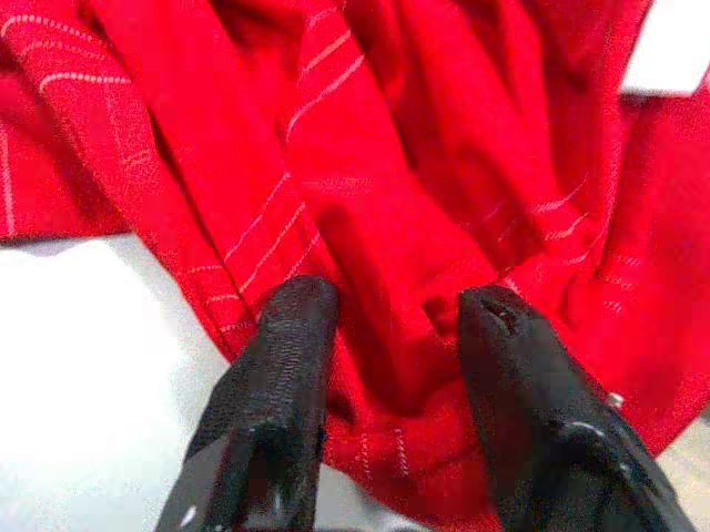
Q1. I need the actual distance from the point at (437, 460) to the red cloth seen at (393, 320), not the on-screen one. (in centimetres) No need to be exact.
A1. roughly 3 cm

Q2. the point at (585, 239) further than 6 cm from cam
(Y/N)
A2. Y

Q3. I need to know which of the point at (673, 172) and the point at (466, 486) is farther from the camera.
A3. the point at (673, 172)

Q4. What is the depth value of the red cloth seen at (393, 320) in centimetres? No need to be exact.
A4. roughly 10 cm

